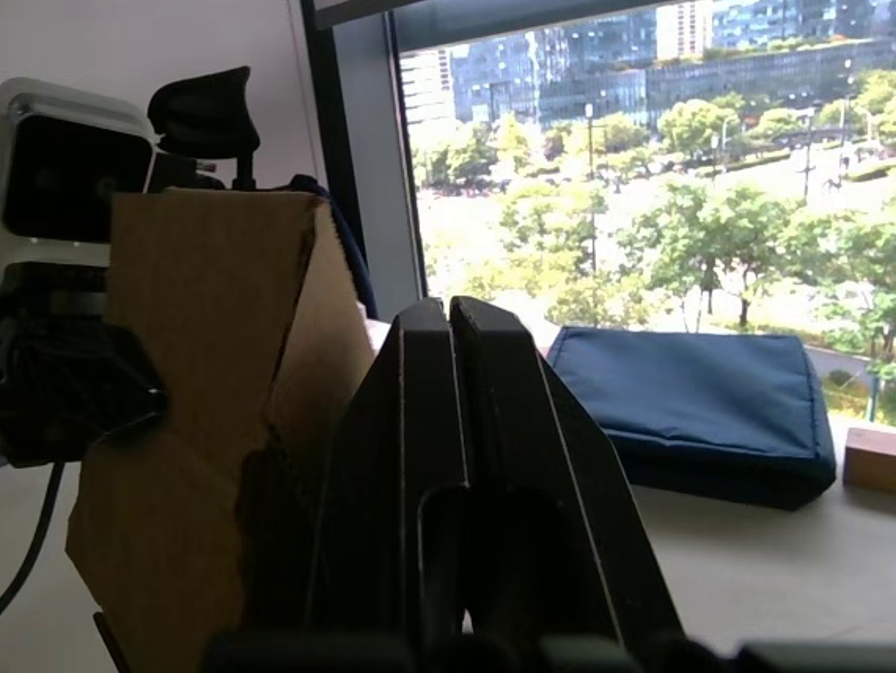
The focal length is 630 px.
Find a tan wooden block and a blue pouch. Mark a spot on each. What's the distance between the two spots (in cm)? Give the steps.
Tan wooden block: at (868, 458), depth ≈ 40.5 cm
Blue pouch: at (692, 408), depth ≈ 44.4 cm
Difference in the image plane ≈ 10.0 cm
Depth difference = 44.4 − 40.5 = 3.9 cm
Total distance = √(difference in the image plane² + depth difference²) = √(10.0² + 3.9²) = 10.7 cm
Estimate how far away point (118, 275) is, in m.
0.157
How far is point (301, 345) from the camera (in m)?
0.088
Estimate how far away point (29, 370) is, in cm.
17.4
